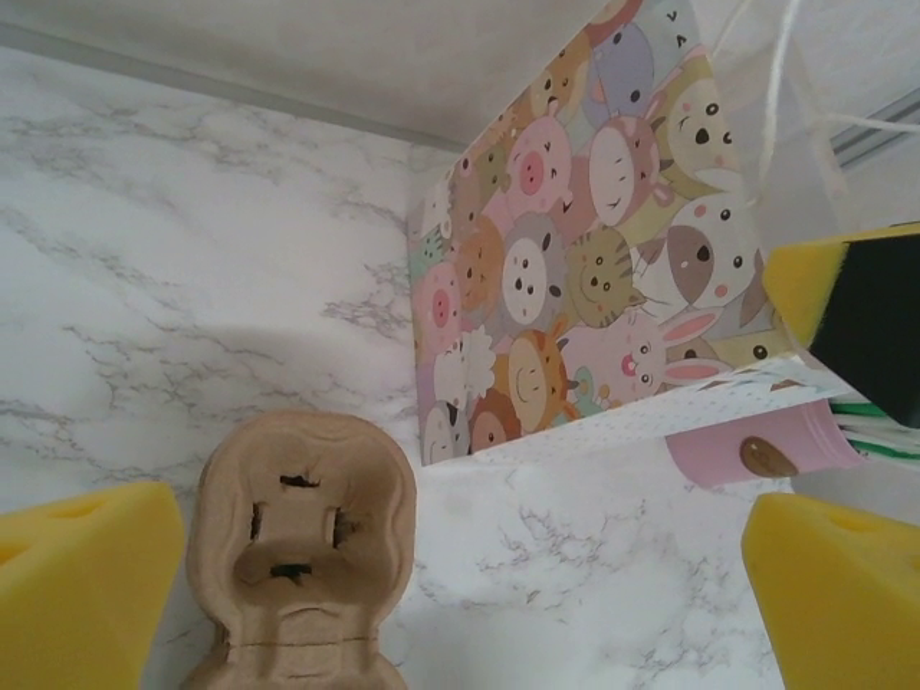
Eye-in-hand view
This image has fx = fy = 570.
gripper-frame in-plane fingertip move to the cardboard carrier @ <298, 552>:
9.0 cm left, 17.6 cm down.
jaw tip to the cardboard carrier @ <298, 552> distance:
24.1 cm.
